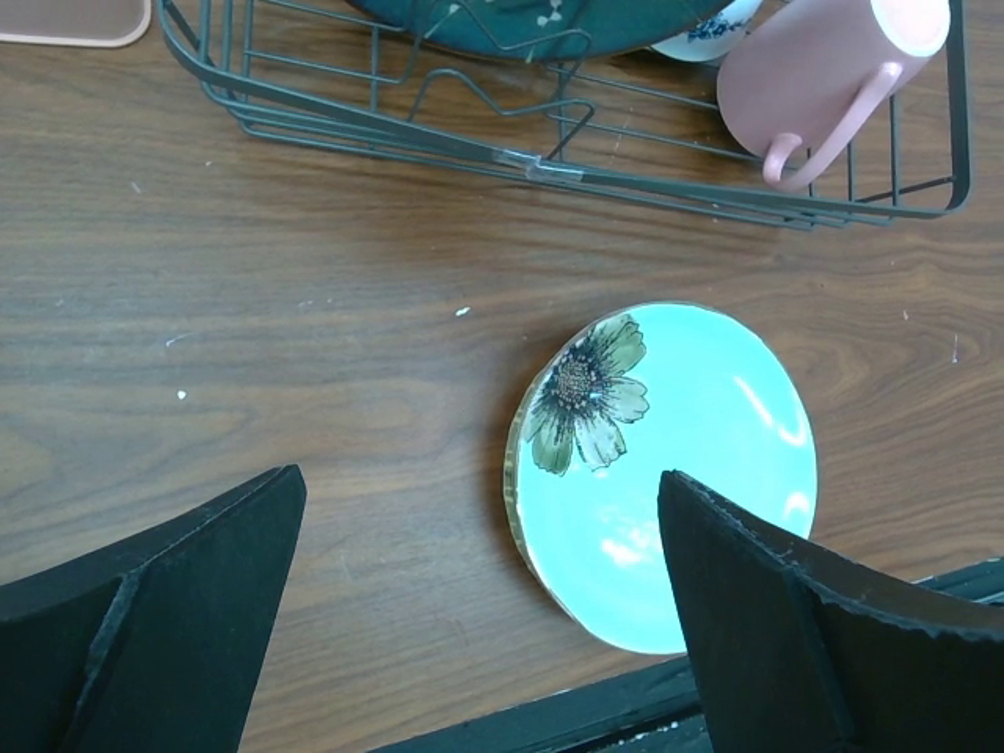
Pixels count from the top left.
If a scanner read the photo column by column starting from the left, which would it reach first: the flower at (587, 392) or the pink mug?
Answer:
the flower
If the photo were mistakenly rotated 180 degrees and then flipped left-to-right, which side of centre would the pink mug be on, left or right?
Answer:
right
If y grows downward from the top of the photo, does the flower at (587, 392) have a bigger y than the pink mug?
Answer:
yes
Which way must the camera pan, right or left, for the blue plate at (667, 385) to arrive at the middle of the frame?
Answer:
right
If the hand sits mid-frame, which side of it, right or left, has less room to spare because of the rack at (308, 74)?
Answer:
left
